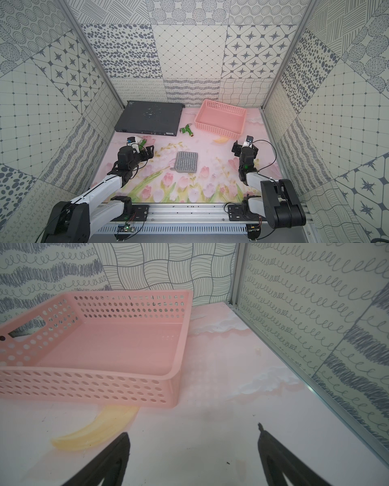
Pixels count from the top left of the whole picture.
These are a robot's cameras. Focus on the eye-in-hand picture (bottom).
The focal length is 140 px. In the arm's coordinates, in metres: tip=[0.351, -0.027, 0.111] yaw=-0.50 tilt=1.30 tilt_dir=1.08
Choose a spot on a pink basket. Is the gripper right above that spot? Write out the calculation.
Pink basket: at (84, 385)
Spot straight below the gripper: (196, 475)
Error right in the picture ≈ -0.158 m
Error up in the picture ≈ 0.087 m
Picture right, in the arm's axes = (cos(yaw), sin(yaw)) = (cos(-0.50), sin(-0.50)) = (0.878, -0.479)
Picture up, in the arm's axes = (-sin(yaw), cos(yaw)) = (0.479, 0.878)
Move = error right × picture right + error up × picture up = -0.158 × (0.878, -0.479) + 0.087 × (0.479, 0.878) = (-0.097, 0.152) m
New position = tip + move = (0.351, -0.027) + (-0.097, 0.152) = (0.254, 0.125) m
Distance to move = √((-0.097)² + 0.152²) = 0.180 m
Lined up (within 0.02 m)? 0.180 ≥ 0.02, so no
